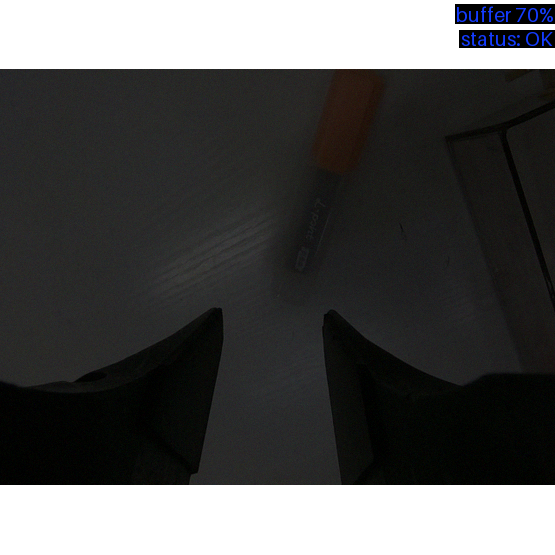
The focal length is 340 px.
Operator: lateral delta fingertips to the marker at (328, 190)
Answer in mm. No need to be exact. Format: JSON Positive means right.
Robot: {"right_mm": 26}
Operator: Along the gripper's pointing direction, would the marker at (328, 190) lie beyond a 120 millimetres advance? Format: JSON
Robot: {"result": false}
